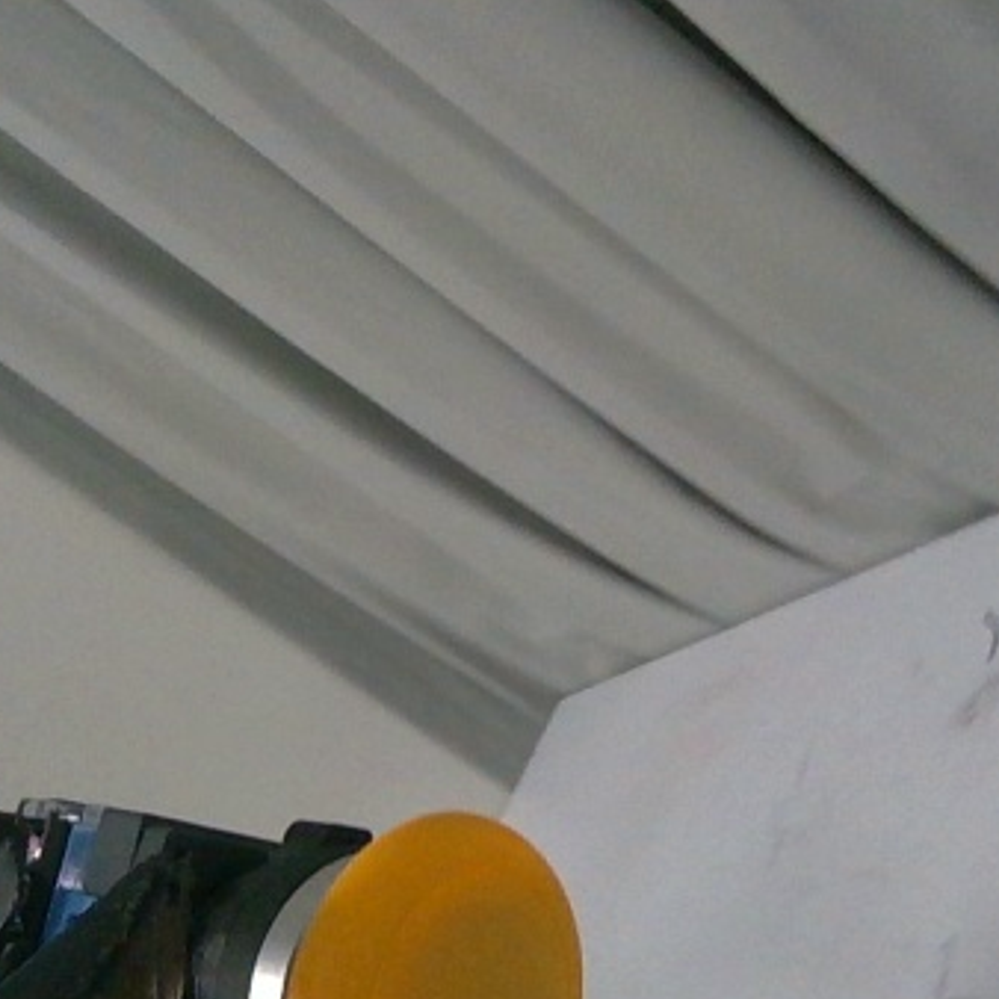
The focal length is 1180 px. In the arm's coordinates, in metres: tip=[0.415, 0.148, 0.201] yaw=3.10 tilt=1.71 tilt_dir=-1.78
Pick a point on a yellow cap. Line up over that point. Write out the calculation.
Yellow cap: at (435, 988)
Going straight down, the gripper lands: right of the picture
Gap right in the picture: about -0.028 m
Gap up in the picture: about 0.013 m
Picture right, in the arm's axes = (cos(yaw), sin(yaw)) = (cos(3.10), sin(3.10)) = (-0.999, 0.042)
Picture up, in the arm's axes = (-sin(yaw), cos(yaw)) = (-0.042, -0.999)
Move = gap right * picture right + gap up * picture up = -0.028 * (-0.999, 0.042) + 0.013 * (-0.042, -0.999) = (0.027, -0.014) m
Goal = tip + move = (0.415, 0.148) + (0.027, -0.014) = (0.442, 0.134) m
Length of the move = sqrt(0.027^2 + (-0.014)^2) = 0.030 m
Lined up already (within 0.02 m)? 0.030 >= 0.02, so no
